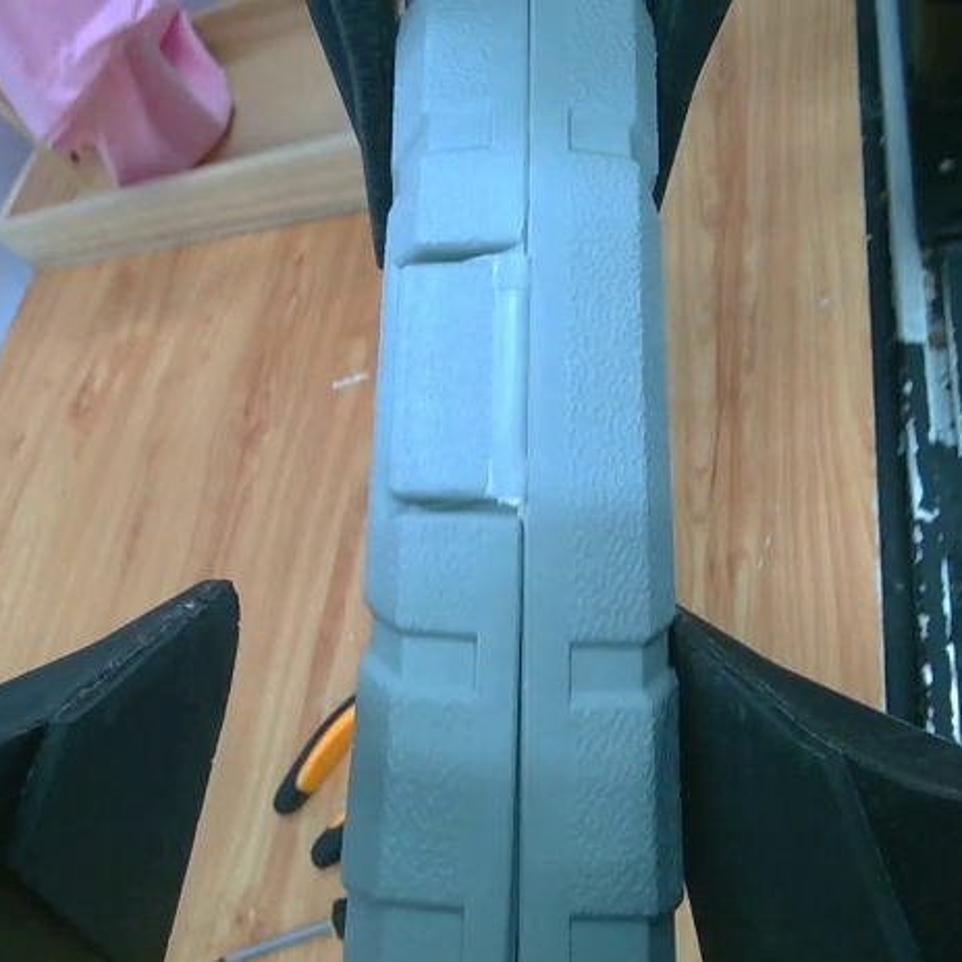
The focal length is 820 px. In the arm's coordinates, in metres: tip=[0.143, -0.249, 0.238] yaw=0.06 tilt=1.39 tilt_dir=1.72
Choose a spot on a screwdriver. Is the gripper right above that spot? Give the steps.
Screwdriver: at (275, 944)
Going straight down, the gripper lands at: (695, 796)
Offset right in the picture ~ -0.196 m
Offset up in the picture ~ -0.057 m
Picture right, in the arm's axes = (cos(yaw), sin(yaw)) = (cos(0.06), sin(0.06)) = (0.998, 0.060)
Picture up, in the arm's axes = (-sin(yaw), cos(yaw)) = (-0.060, 0.998)
Move = offset right * picture right + offset up * picture up = -0.196 * (0.998, 0.060) + (-0.057) * (-0.060, 0.998) = (-0.192, -0.069) m
Goal = tip + move = (0.143, -0.249) + (-0.192, -0.069) = (-0.049, -0.318) m
Distance to move = sqrt((-0.192)**2 + (-0.069)**2) = 0.204 m
Lined up (within 0.02 m)? 0.204 >= 0.02, so no
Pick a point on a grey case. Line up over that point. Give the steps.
Grey case: at (512, 846)
Going straight down, the gripper lands at: (695, 796)
Offset right in the picture ~ 0.021 m (measured parallel to the ground, though from here the point appears left of the landing spot)
Offset up in the picture ~ -0.043 m
Picture right, in the arm's axes = (cos(yaw), sin(yaw)) = (cos(0.06), sin(0.06)) = (0.998, 0.060)
Picture up, in the arm's axes = (-sin(yaw), cos(yaw)) = (-0.060, 0.998)
Move = offset right * picture right + offset up * picture up = 0.021 * (0.998, 0.060) + (-0.043) * (-0.060, 0.998) = (0.024, -0.042) m
Goal = tip + move = (0.143, -0.249) + (0.024, -0.042) = (0.167, -0.291) m
Distance to move = sqrt(0.024**2 + (-0.042)**2) = 0.048 m
Lined up before the move (within 0.02 m)? 0.048 >= 0.02, so no
